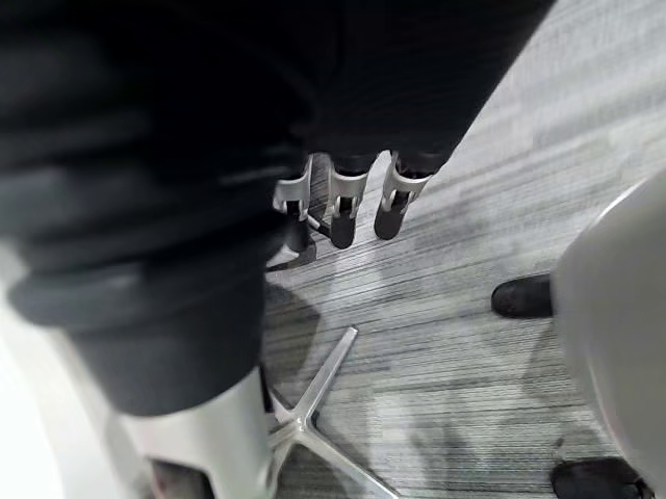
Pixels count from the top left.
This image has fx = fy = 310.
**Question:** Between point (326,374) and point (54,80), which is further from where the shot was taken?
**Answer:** point (326,374)

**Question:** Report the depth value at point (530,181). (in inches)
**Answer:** 20.6

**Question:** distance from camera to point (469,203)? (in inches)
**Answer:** 22.3

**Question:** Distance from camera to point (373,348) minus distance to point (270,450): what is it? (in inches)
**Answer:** 22.2

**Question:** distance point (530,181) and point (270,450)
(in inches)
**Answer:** 23.7

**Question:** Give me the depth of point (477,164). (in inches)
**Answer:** 22.2

